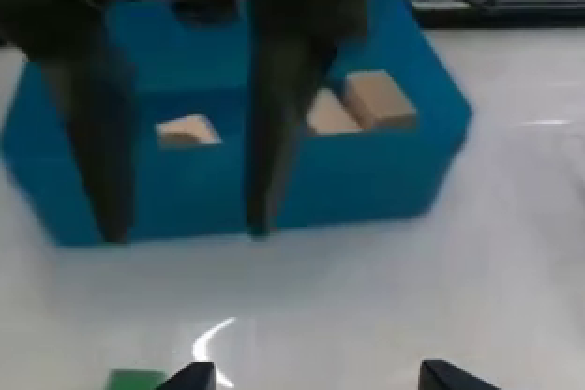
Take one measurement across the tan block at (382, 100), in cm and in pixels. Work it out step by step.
Physical span ≈ 4.4 cm
Edge pixels: (344, 100), (407, 100)
Apparent span = 407 - 344 = 63 px
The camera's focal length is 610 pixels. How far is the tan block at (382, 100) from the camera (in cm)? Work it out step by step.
Depth = focal length × physical span / apparent span = 610 × 4.4 / 63 = 42.6 cm
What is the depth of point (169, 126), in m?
0.379
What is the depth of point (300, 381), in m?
0.291
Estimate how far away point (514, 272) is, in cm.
33.7
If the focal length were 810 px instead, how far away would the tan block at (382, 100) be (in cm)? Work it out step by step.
Depth = focal length × physical span / apparent span = 810 × 4.4 / 63 = 56.6 cm
